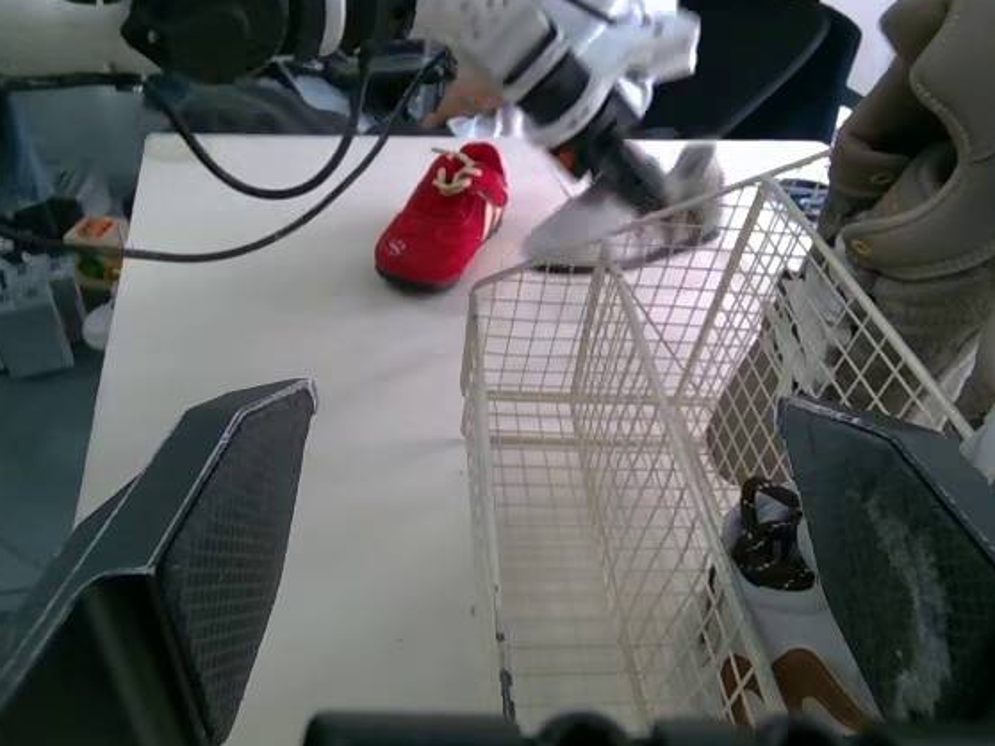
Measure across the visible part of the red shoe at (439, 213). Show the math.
Actual size ≈ 6.4 cm
Opposite edges: (415, 195), (482, 244)
Apparent size = √((482 - 415)² + (244 - 195)²) = 83 px
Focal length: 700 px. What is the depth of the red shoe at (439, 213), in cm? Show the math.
Depth = focal length · actual size / apparent size = 700 · 6.4 / 83 = 54.0 cm
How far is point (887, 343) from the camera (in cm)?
24.9
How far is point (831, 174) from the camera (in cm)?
27.1
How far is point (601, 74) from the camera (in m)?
0.395
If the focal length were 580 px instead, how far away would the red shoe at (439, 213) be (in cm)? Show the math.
Depth = focal length · actual size / apparent size = 580 · 6.4 / 83 = 44.7 cm
